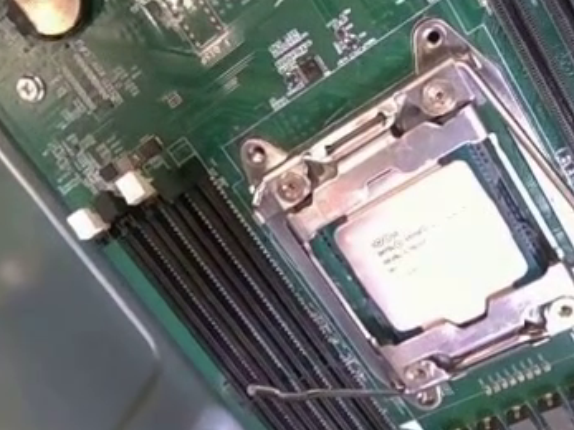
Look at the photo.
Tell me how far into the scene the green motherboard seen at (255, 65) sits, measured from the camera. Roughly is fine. 18 centimetres
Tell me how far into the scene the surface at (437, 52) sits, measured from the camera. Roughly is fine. 17 centimetres
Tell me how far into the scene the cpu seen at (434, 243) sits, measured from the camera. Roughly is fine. 18 centimetres
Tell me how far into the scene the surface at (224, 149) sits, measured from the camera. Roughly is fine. 19 centimetres
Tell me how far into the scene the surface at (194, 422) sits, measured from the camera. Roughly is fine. 21 centimetres
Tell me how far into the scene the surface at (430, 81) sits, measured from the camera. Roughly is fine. 17 centimetres
